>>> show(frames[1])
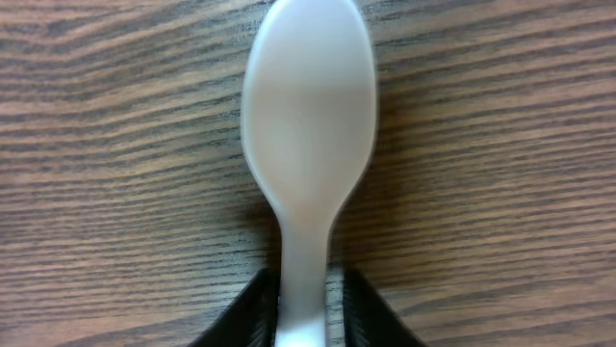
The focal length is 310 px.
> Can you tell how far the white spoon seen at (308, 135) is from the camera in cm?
8.2 cm
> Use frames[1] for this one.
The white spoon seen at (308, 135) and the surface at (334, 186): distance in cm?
1.6 cm
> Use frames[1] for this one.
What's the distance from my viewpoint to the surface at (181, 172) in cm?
8.9 cm
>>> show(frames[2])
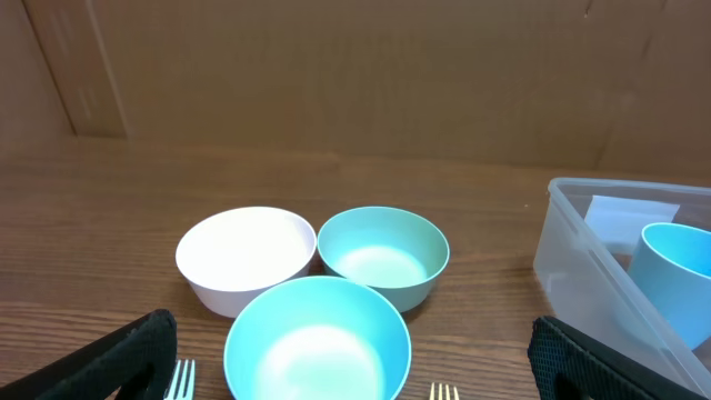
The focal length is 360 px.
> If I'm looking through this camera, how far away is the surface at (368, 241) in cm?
38.6 cm
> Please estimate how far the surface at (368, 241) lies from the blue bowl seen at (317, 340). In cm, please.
13.1 cm
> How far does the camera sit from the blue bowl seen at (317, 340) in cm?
28.1 cm
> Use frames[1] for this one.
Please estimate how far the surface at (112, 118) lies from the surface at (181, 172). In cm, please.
2.3 cm
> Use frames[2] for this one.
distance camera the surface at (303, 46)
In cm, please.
53.9 cm
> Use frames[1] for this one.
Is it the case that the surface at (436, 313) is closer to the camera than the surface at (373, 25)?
no
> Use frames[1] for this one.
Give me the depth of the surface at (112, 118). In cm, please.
8.5 cm
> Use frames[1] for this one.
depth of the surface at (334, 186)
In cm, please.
8.5 cm
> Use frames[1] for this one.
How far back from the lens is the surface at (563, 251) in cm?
9.3 cm
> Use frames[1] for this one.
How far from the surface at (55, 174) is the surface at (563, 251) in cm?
15.2 cm
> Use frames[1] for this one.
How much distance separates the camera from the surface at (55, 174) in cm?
9.1 cm
